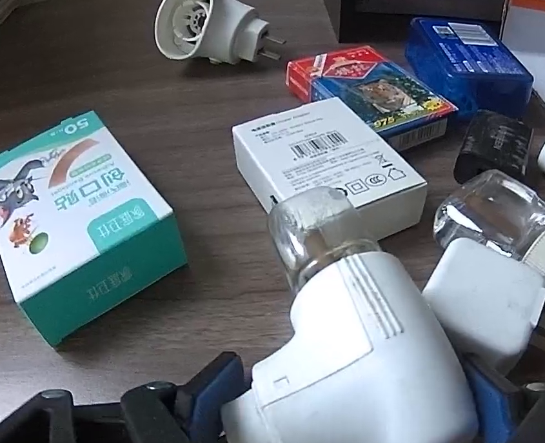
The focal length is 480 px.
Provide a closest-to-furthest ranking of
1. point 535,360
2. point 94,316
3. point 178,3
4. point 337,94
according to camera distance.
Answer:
point 535,360, point 94,316, point 337,94, point 178,3

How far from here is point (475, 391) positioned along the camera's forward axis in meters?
0.12

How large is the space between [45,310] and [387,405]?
127 mm

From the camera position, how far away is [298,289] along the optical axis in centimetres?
14.3

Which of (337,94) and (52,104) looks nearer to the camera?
(337,94)

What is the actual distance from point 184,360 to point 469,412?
105 mm

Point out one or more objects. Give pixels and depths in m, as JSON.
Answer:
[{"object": "white plug-in heater", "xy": [353, 380], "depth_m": 0.110}, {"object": "white charger", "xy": [485, 309], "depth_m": 0.146}]

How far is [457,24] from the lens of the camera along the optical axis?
294 millimetres

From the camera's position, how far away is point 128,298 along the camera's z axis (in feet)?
0.63

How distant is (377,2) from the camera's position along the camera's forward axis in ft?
1.22

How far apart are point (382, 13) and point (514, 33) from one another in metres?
0.11

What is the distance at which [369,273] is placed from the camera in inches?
5.06

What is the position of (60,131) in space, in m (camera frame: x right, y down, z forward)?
(-0.108, -0.046, 0.224)

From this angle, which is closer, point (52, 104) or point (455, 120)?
point (455, 120)

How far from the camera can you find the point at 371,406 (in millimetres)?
106

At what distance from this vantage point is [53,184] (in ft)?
0.64

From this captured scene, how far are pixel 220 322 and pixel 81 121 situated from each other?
127mm

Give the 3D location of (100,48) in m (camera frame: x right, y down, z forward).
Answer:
(-0.144, -0.142, 0.361)
